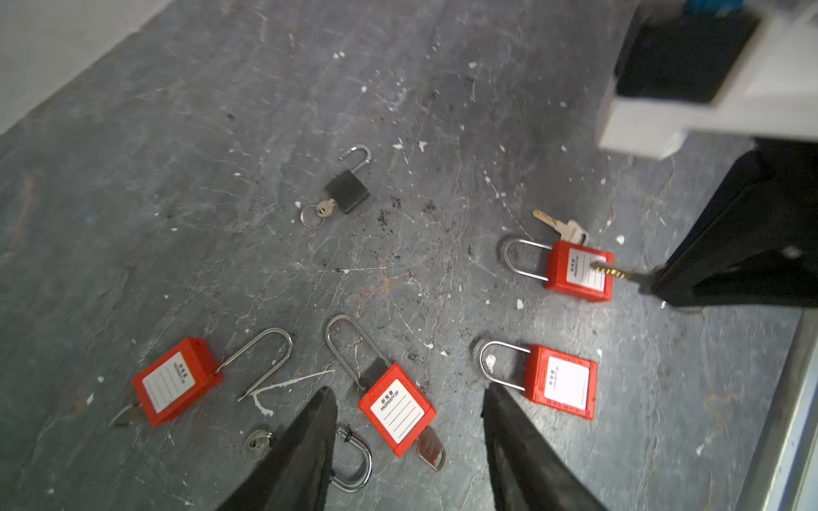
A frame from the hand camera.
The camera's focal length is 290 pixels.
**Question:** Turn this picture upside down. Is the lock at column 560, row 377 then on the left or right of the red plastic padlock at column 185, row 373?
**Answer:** left

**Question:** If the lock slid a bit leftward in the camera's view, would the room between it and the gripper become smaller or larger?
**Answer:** smaller

